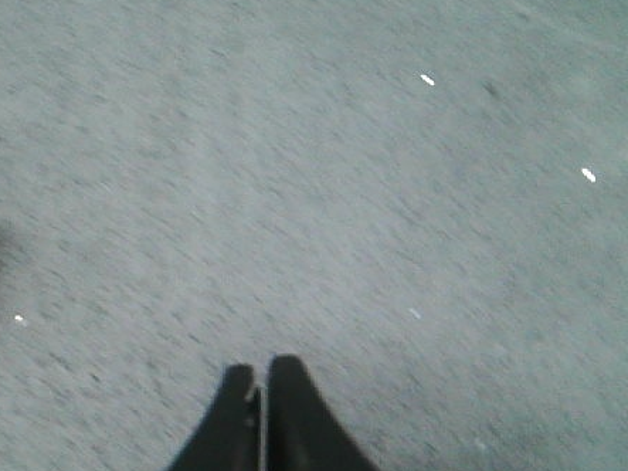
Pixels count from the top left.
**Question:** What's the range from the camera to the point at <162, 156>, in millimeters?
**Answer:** 386

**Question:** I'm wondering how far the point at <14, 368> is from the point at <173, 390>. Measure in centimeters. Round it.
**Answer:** 7

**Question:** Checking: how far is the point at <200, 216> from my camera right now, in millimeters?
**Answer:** 374

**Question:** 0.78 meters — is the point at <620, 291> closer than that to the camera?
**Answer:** Yes.

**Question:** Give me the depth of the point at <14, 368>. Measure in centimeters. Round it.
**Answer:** 32

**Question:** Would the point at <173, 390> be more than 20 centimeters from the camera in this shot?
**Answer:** Yes.

